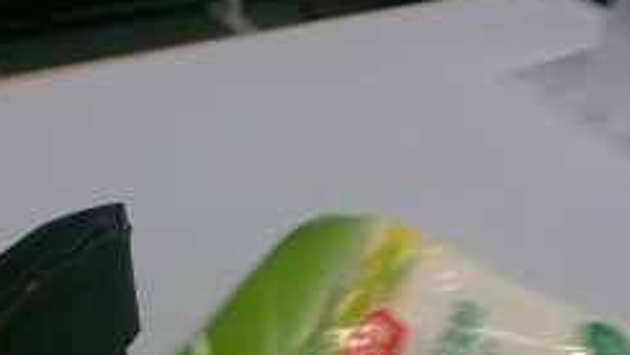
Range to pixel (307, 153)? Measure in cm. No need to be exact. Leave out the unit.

33

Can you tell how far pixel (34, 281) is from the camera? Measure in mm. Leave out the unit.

66

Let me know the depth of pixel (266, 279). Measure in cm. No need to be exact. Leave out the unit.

23

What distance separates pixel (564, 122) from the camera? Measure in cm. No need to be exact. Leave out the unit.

39

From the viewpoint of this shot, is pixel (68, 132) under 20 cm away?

no

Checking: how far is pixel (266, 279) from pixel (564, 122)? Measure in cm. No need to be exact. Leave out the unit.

27

